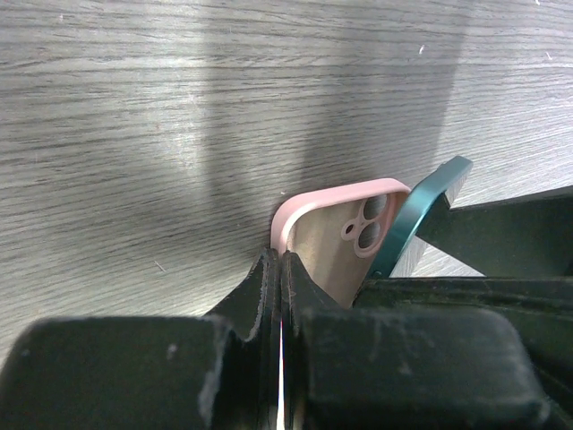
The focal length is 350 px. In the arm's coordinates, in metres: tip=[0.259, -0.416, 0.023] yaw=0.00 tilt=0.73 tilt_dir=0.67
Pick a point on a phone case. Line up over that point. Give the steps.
Phone case: at (327, 246)
Where the gripper would land: (270, 252)
Offset right in the image ≈ 0.030 m
Offset up in the image ≈ -0.006 m
Image right, in the arm's axes = (cos(yaw), sin(yaw)) = (cos(0.00), sin(0.00)) = (1.000, 0.000)
Image up, in the arm's axes = (-sin(yaw), cos(yaw)) = (0.000, 1.000)
Move = offset right * image right + offset up * image up = 0.030 * (1.000, 0.000) + (-0.006) * (0.000, 1.000) = (0.030, -0.006) m
Goal = tip + move = (0.259, -0.416) + (0.030, -0.006) = (0.289, -0.422) m
Length of the move = sqrt(0.030^2 + (-0.006)^2) = 0.031 m
Lined up already (within 0.02 m)? 0.031 >= 0.02, so no
